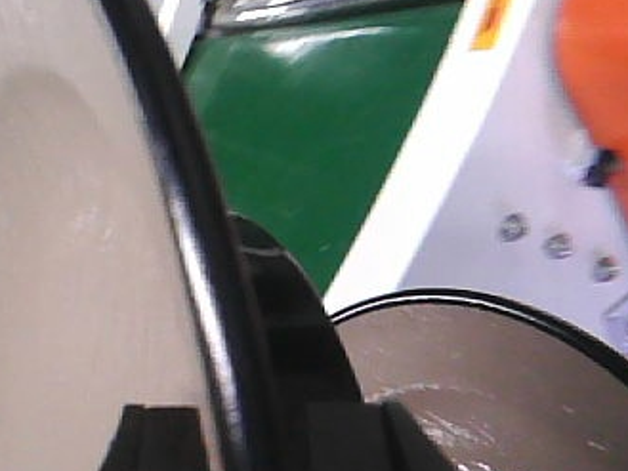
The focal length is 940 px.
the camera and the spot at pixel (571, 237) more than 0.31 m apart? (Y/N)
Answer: Y.
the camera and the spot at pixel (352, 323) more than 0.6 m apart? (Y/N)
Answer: N.
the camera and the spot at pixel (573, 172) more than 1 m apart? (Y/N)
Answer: N.
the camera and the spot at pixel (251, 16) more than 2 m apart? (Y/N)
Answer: N.
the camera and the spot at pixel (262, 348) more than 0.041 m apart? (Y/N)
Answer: Y.
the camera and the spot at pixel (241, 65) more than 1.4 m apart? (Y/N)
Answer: N.
